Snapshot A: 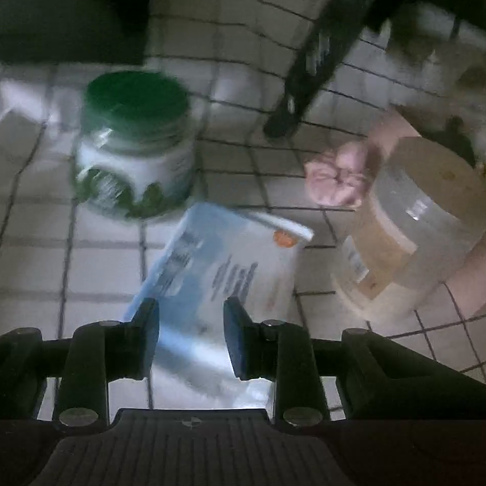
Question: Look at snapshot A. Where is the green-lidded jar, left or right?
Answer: left

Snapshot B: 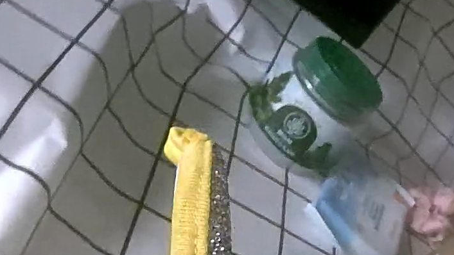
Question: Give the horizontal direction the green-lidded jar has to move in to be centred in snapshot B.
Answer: left

